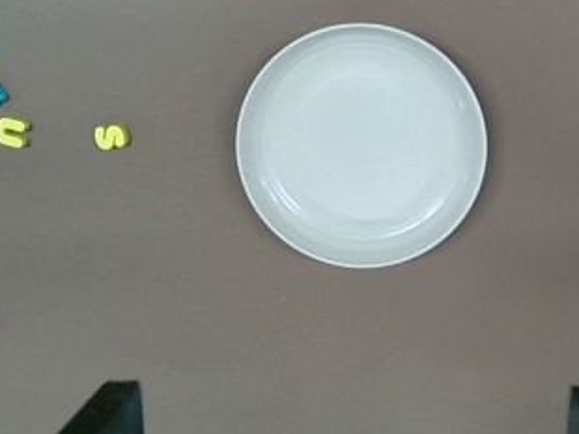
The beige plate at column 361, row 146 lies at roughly 58.9 centimeters from the camera.
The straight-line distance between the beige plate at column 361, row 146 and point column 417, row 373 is 21.2 centimeters.
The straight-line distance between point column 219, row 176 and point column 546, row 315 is 30.4 centimeters.
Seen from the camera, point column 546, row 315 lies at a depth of 61.1 centimeters.
